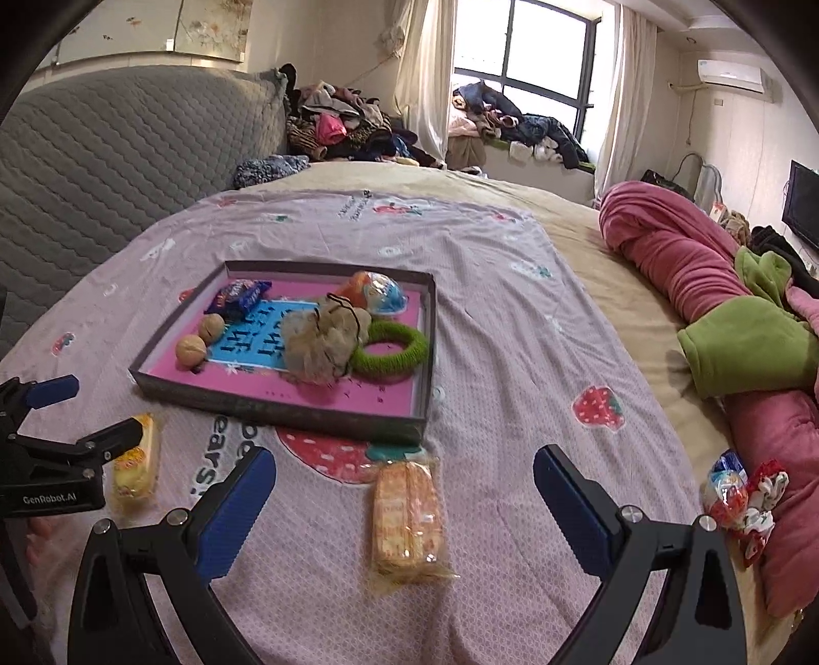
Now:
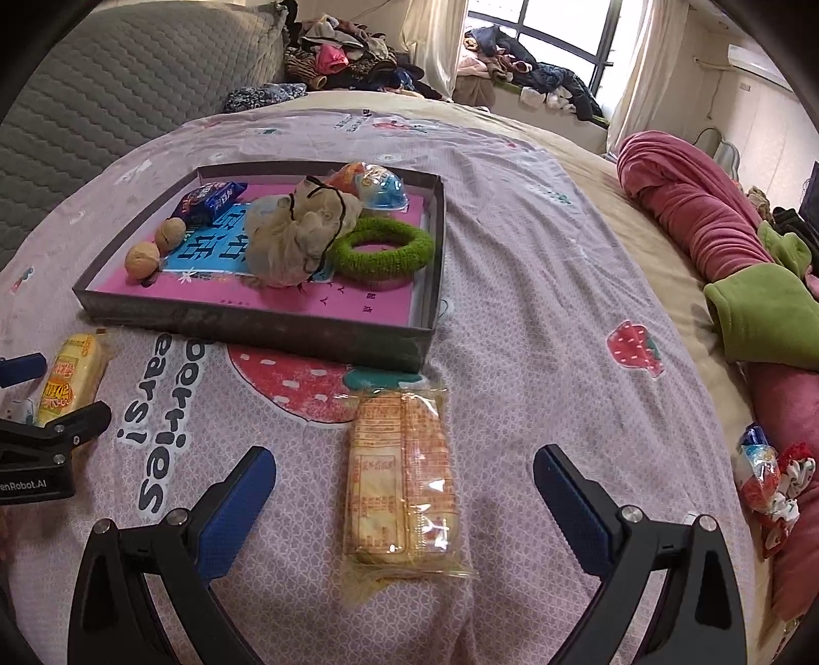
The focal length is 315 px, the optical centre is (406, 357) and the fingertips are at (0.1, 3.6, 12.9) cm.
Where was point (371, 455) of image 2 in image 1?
[388, 502]
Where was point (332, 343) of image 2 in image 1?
[355, 427]
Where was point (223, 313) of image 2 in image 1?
[269, 403]
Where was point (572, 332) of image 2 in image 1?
[539, 404]
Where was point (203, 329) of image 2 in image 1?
[253, 414]
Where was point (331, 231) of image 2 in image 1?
[351, 346]
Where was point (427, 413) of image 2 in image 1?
[423, 475]
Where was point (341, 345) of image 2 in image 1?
[362, 428]
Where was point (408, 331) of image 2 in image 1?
[410, 420]
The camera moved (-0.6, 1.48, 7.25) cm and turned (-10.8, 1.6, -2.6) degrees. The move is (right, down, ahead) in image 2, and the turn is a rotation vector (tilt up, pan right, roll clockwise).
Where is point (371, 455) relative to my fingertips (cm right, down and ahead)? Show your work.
In image 1: (388, 502)
Lens distortion: too large to triangulate
Estimated depth ≈ 11.8 cm
Right of the camera ≈ -1.4 cm
Down from the camera ≈ 3.8 cm
Offset = (right, down, depth) − fingertips = (-1.4, 3.8, 11.8) − (0.1, 3.6, 12.9) = (-1.5, 0.2, -1.1) cm
Would the fingertips close on that exact spot? yes
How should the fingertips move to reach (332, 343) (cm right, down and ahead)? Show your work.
In image 1: (355, 427)
Lens distortion: too large to triangulate
Estimated depth ≈ 16.7 cm
Right of the camera = (x − centre x) × depth / focal length = (332 − 406) × 16.7 / 315 = -3.9 cm
Down from the camera = (y − centre y) × depth / focal length = (343 − 357) × 16.7 / 315 = -0.7 cm
Offset = (right, down, depth) − fingertips = (-3.9, -0.7, 16.7) − (0.1, 3.6, 12.9) = (-4.0, -4.3, 3.8) cm
Would the fingertips close on that exact spot? no
